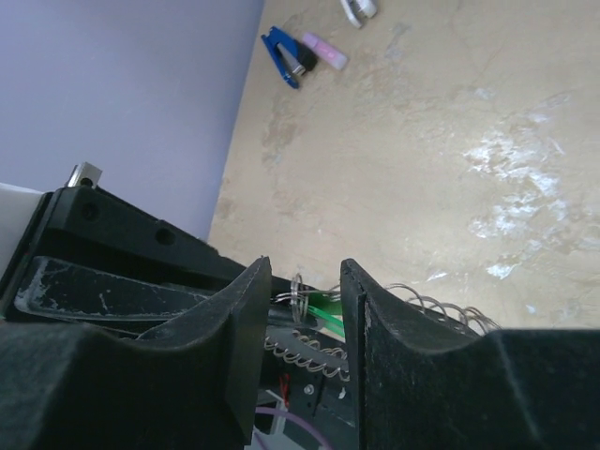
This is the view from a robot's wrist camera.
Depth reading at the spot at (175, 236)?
roughly 17.4 cm
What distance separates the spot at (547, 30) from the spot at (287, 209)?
roughly 41.6 cm
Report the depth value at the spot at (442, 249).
roughly 44.1 cm
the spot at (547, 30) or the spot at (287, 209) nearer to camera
the spot at (547, 30)
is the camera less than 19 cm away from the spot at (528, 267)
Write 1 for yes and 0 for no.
0
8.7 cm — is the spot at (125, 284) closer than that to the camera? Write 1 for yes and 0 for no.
0
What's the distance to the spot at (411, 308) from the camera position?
roughly 9.3 cm
